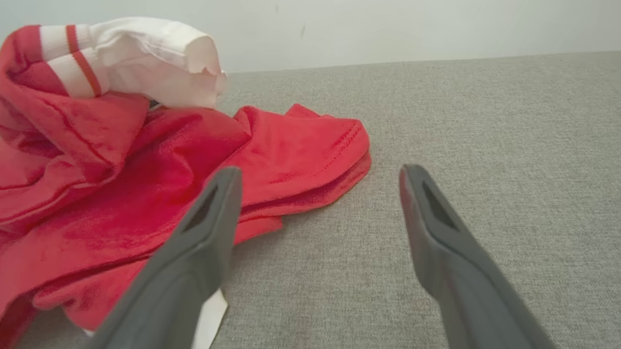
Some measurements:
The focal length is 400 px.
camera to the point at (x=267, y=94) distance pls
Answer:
Around 37.9 cm.
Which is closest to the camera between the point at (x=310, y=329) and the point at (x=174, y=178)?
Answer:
The point at (x=310, y=329) is the nearer one.
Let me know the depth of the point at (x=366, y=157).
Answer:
Maybe 24.9 cm.
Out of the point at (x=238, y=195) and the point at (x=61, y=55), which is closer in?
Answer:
The nearer one is the point at (x=238, y=195).
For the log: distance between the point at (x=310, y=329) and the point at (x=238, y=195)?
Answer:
approx 9.7 cm
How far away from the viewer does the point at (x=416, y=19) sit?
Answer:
I'd say 55.0 cm.
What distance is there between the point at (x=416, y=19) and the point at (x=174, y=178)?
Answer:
The distance is about 46.0 cm.
